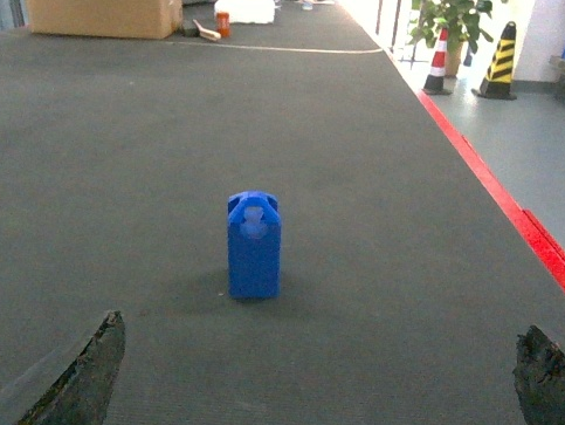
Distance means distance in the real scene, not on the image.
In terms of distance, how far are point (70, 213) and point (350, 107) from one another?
1.993 feet

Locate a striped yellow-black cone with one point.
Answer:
[498, 60]

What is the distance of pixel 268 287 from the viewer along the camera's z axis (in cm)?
41.7

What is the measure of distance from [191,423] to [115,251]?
0.219 meters

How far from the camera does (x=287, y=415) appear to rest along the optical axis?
12.71 inches

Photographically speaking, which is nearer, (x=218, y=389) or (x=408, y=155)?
(x=218, y=389)

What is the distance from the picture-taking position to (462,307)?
430 mm

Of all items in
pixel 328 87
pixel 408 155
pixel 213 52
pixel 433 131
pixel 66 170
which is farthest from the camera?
pixel 213 52

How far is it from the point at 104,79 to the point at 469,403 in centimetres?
101.1

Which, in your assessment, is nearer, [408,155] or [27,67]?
[408,155]

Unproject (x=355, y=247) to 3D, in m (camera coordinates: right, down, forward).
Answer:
(0.076, 0.037, 0.502)

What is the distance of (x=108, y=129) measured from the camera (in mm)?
783

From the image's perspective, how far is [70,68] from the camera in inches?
44.95

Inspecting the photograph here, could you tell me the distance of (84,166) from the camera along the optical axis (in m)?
0.647

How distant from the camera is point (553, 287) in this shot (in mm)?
460

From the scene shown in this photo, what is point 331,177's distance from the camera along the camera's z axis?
2.160 ft

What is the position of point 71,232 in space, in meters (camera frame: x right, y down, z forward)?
(-0.229, 0.022, 0.501)

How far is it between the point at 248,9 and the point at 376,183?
1552mm
